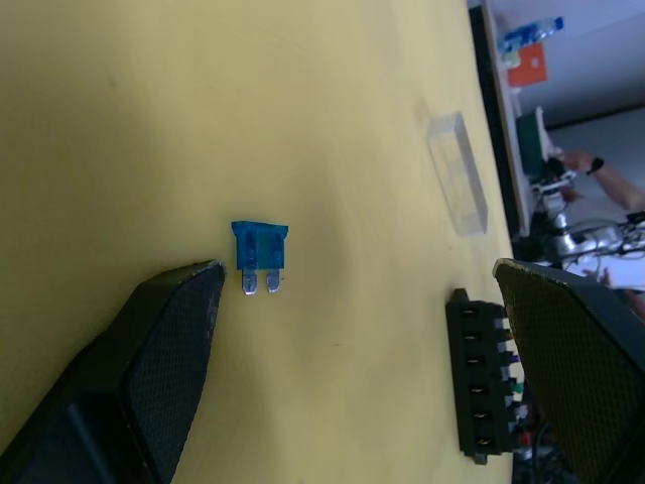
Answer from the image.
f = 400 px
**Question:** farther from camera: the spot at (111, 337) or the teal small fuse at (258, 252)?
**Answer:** teal small fuse at (258, 252)

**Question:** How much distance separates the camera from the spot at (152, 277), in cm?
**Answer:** 8.0

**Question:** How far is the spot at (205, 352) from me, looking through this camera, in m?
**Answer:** 0.081

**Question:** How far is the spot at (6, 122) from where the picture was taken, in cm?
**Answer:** 6.4

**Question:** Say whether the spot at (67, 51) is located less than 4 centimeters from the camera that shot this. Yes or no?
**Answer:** No.

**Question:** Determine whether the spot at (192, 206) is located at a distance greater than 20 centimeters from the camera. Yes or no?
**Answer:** No.

